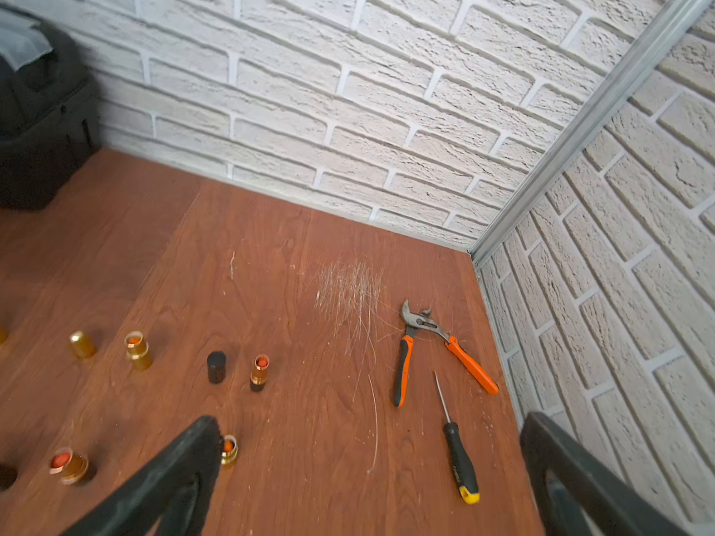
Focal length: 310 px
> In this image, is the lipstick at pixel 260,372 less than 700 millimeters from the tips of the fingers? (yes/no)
Yes.
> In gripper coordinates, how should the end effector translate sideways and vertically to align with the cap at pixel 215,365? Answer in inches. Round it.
7 to the left, 7 down
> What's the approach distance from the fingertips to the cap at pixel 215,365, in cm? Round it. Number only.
20
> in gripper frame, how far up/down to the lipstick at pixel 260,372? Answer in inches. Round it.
7 down
